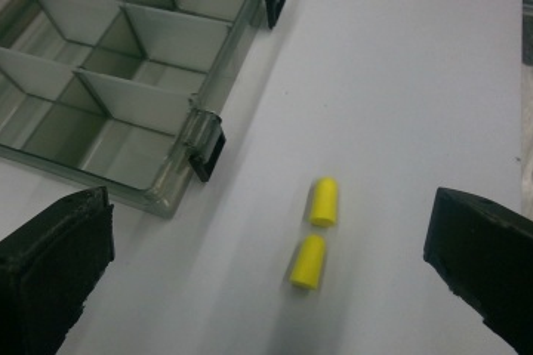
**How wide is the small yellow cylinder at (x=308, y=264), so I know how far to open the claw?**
11 mm.

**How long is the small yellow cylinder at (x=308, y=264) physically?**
25 mm.

